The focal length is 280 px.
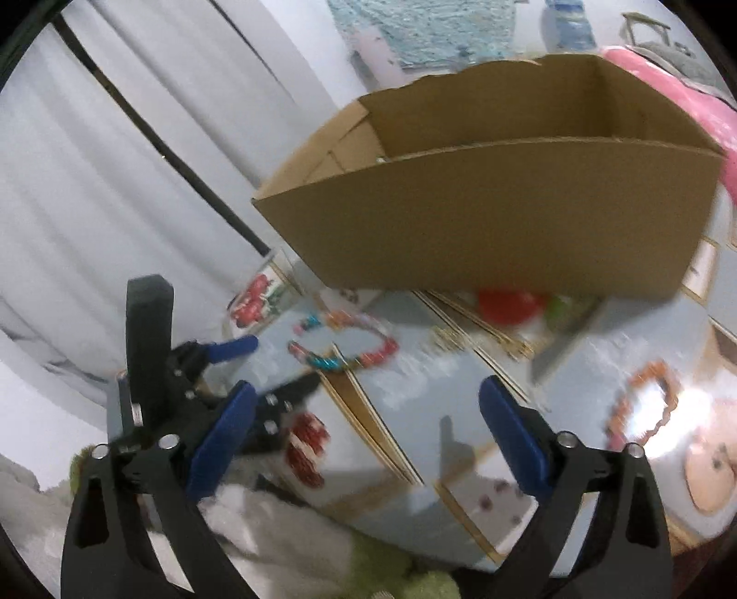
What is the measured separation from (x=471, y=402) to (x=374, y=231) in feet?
0.39

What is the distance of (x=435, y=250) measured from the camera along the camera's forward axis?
0.545 ft

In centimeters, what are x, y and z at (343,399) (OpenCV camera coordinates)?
(-1.5, 6.7, 19.3)

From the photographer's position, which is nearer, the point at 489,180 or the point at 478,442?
the point at 489,180

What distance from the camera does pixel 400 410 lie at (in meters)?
0.17

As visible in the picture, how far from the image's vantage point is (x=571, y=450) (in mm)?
55

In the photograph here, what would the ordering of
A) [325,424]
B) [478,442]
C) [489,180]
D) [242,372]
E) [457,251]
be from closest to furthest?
[489,180], [478,442], [457,251], [325,424], [242,372]

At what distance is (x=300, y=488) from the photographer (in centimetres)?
18.4

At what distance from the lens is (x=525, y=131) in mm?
235

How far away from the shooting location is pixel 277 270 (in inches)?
13.62

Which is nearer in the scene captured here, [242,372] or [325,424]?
[325,424]

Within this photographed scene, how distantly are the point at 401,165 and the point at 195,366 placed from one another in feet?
0.71

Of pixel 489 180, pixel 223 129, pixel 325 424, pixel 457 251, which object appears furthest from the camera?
pixel 223 129

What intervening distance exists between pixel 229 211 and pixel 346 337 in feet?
4.18

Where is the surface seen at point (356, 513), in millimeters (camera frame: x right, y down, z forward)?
(-5, 131, 143)

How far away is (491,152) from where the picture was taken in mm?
94

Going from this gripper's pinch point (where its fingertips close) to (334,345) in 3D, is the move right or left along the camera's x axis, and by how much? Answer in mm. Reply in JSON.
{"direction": "left", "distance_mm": 26}

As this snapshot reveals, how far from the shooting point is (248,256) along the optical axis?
4.426ft

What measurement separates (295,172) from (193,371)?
0.634 feet

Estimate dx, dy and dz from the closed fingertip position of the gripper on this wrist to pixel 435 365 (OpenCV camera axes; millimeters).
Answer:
(45, 2, 45)

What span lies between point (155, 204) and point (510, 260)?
135.2 centimetres

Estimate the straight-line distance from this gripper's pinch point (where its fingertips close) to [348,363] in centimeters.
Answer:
7.6

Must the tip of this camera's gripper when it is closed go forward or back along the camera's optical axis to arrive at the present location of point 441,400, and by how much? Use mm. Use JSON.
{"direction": "forward", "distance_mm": 30}

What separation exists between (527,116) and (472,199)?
22.3 centimetres

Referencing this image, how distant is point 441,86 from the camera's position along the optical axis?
23.3 cm

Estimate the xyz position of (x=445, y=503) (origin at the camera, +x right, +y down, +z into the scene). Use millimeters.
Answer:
(44, 108, 122)

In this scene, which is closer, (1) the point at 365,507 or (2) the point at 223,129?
(1) the point at 365,507
